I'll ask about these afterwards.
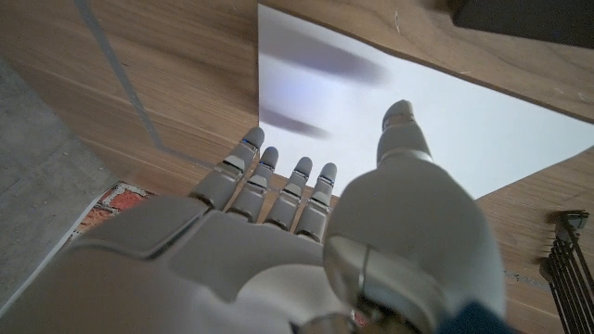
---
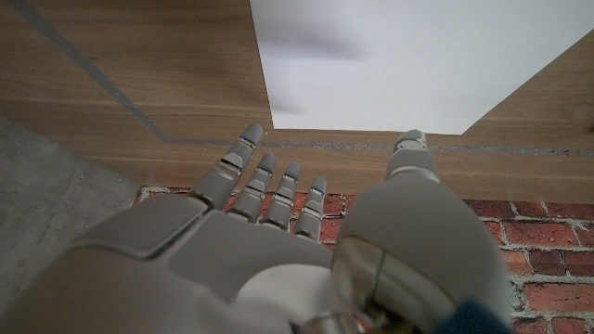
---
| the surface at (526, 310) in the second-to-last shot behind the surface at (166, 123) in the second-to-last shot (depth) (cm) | 14 |
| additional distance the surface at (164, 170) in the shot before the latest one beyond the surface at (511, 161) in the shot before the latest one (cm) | 24 |
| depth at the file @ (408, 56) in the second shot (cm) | 21 |
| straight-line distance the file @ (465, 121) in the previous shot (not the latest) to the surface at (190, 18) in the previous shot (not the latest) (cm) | 27 |
